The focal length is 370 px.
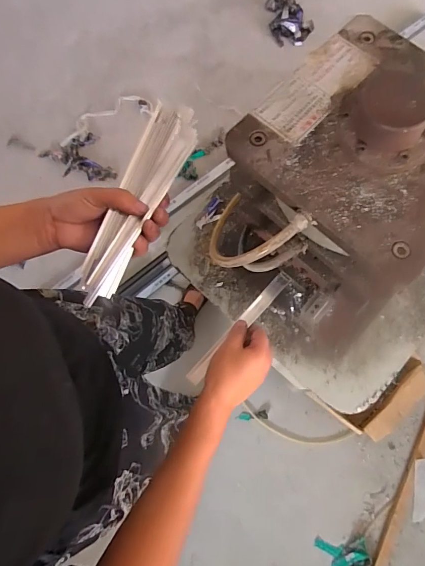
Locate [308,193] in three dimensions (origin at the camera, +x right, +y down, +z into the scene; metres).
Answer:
(0.089, -0.083, 0.329)

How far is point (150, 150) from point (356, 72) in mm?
242

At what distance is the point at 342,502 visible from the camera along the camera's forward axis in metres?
1.265

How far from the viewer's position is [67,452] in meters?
0.303

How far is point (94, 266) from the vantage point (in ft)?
1.402

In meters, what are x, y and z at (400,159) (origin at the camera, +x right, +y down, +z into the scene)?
(0.170, -0.113, 0.313)

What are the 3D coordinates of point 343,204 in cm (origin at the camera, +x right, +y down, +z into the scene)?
(12.0, -7.3, 32.1)

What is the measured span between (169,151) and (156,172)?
0.031 meters

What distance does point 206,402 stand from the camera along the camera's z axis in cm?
41.1

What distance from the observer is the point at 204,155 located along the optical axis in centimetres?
167.6

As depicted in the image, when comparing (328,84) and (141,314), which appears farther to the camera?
(141,314)

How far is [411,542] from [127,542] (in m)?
1.283

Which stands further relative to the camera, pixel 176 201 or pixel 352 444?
pixel 176 201

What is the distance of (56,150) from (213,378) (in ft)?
5.617

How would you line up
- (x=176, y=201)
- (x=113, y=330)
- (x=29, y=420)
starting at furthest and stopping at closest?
(x=176, y=201), (x=113, y=330), (x=29, y=420)

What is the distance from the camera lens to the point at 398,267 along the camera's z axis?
0.301 m

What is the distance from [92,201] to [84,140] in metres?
1.550

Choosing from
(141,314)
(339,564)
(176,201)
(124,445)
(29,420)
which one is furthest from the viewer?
(176,201)

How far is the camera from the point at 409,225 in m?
0.309

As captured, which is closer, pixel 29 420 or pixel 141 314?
pixel 29 420

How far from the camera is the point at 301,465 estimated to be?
4.337 feet

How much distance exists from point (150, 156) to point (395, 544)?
4.730 ft

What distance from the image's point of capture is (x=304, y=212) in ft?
1.065
